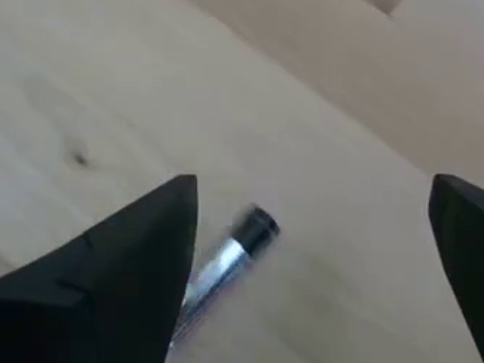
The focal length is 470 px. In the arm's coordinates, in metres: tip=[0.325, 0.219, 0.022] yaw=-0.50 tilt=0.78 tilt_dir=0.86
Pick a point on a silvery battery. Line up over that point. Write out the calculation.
Silvery battery: at (235, 246)
Where the gripper would land: (285, 221)
Error right in the picture ~ -0.015 m
Error up in the picture ~ -0.008 m
Picture right, in the arm's axes = (cos(yaw), sin(yaw)) = (cos(-0.50), sin(-0.50)) = (0.878, -0.479)
Picture up, in the arm's axes = (-sin(yaw), cos(yaw)) = (0.479, 0.878)
Move = error right * picture right + error up * picture up = -0.015 * (0.878, -0.479) + (-0.008) * (0.479, 0.878) = (-0.017, 0.000) m
Goal = tip + move = (0.325, 0.219) + (-0.017, 0.000) = (0.308, 0.219) m
Length of the move = sqrt((-0.017)**2 + 0.000**2) = 0.017 m
Lined up to begin with (within 0.02 m)? 0.017 < 0.02, so yes
